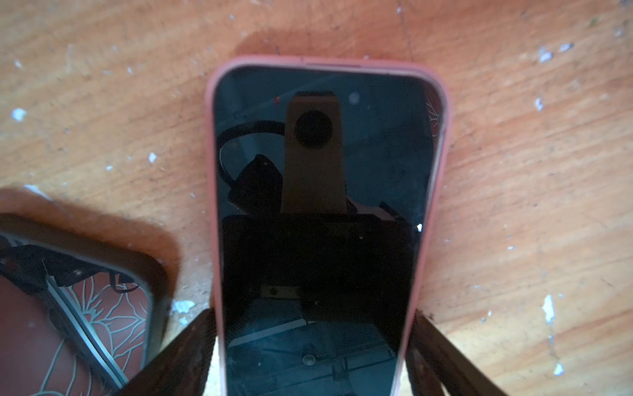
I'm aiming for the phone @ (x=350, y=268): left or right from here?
right

